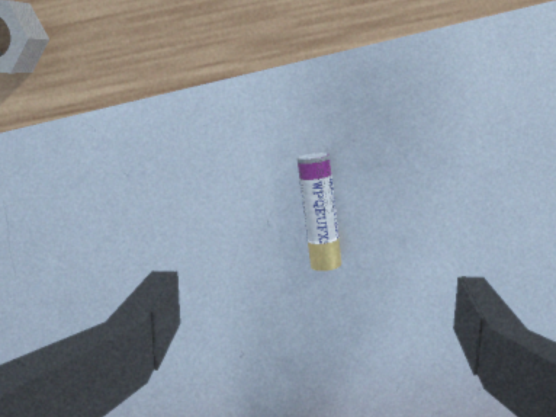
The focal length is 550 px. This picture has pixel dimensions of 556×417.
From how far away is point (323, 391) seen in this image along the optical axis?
1.161 feet

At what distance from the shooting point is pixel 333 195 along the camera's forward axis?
12.11 inches

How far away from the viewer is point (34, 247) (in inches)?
14.20

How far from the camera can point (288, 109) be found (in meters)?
0.310

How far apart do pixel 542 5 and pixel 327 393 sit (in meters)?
0.259

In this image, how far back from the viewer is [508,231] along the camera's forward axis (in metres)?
0.307

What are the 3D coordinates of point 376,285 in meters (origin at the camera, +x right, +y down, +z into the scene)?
(0.059, 0.046, 0.329)

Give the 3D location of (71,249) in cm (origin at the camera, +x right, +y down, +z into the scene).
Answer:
(-12.7, 2.5, 35.7)

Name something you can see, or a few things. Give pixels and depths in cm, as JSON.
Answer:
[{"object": "battery", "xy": [320, 211], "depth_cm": 30.4}]

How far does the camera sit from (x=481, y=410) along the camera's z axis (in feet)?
1.113

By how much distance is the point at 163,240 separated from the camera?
34.5cm

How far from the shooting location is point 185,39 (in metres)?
0.311
